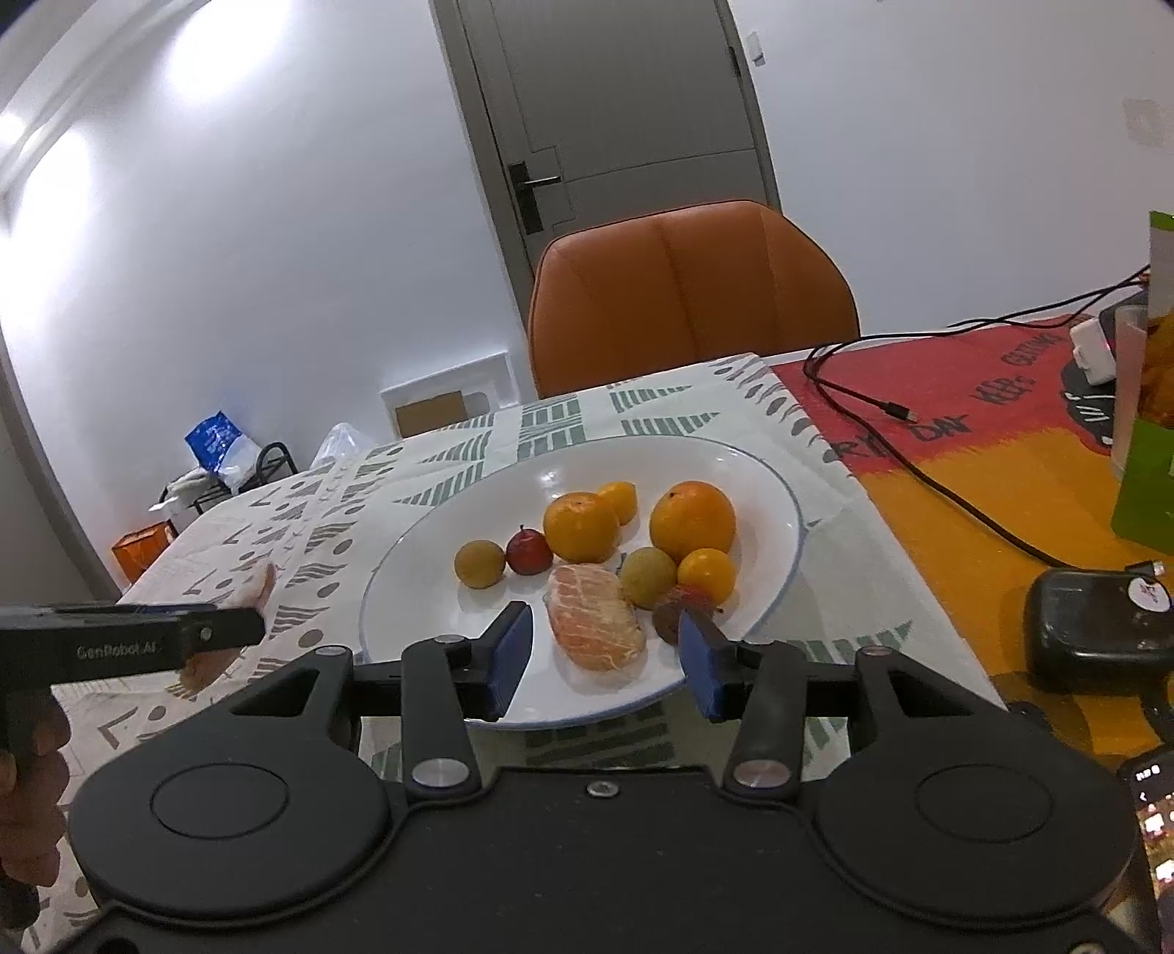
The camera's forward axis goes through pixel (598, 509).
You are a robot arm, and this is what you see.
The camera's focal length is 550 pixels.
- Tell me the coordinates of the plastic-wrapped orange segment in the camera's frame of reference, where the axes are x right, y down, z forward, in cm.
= [-0.4, 5.5, 21.9]
